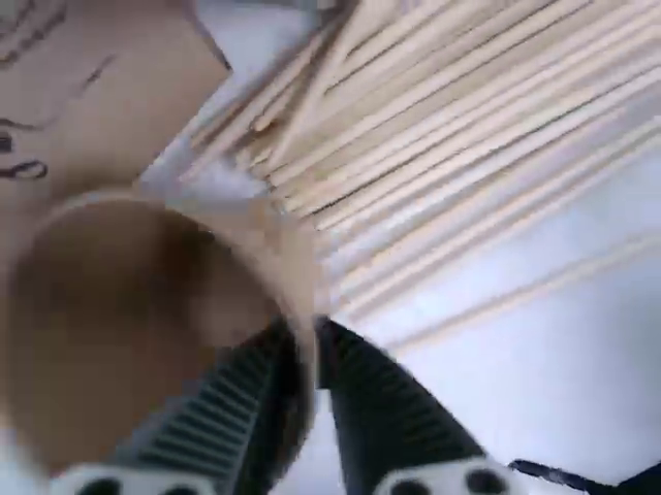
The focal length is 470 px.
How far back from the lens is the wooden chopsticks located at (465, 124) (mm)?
Estimated at 176 millimetres.

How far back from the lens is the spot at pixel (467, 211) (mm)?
Estimated at 193 millimetres.

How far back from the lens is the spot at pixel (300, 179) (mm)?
Estimated at 185 millimetres.

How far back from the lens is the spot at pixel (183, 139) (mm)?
Estimated at 181 millimetres.

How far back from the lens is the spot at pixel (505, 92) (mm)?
Estimated at 170 millimetres.

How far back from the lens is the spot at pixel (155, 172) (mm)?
Estimated at 186 millimetres.

